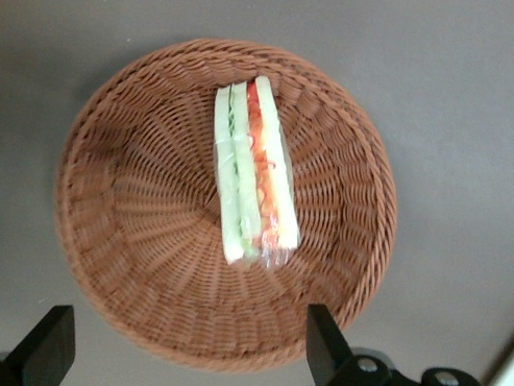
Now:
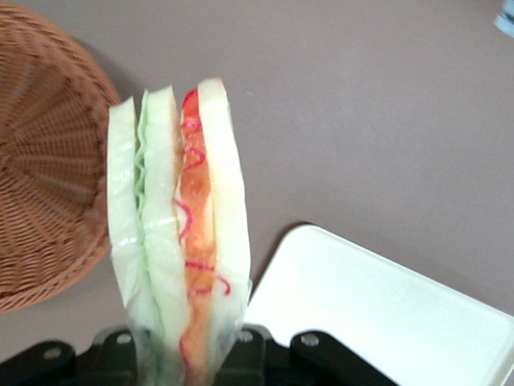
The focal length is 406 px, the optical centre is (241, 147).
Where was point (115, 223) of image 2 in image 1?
moved
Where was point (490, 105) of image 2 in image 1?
out of view
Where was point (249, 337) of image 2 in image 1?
on the gripper
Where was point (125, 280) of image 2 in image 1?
moved
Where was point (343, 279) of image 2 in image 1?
out of view
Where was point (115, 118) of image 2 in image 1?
moved
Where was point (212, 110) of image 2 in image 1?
moved
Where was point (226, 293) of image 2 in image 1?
moved
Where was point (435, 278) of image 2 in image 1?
out of view
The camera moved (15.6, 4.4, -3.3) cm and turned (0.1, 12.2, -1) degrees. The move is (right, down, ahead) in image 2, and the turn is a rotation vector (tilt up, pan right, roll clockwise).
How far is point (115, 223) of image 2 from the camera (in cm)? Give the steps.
Match in image 1: it moved, so can't triangulate
Depth ~ 12.2 cm
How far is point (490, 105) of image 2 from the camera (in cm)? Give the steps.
Match in image 1: out of view, so can't triangulate
Depth ~ 48.0 cm
